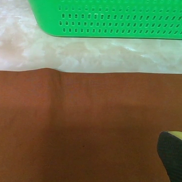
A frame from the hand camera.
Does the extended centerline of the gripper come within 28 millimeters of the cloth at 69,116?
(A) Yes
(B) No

(B) No

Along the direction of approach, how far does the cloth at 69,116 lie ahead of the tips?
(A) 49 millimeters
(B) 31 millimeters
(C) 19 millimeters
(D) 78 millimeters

(D) 78 millimeters

